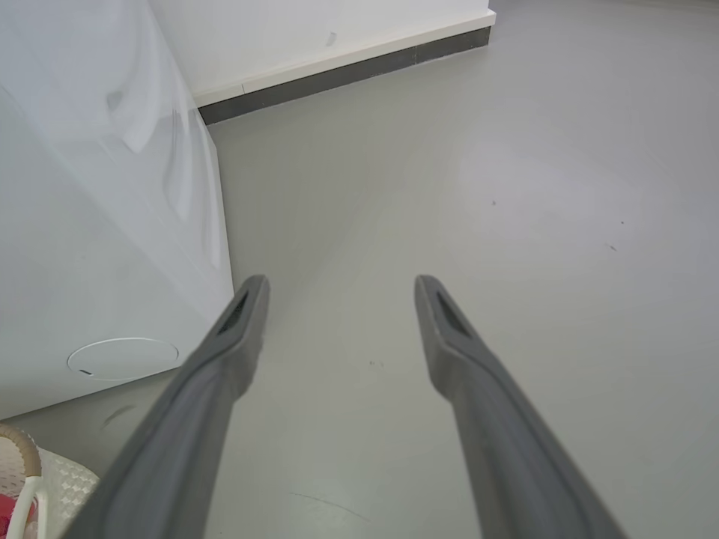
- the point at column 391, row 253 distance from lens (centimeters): 58.6
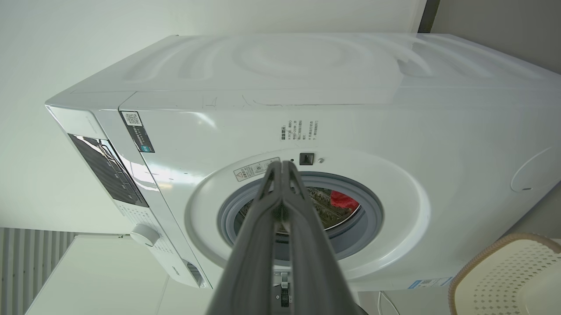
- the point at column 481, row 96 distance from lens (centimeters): 27.9
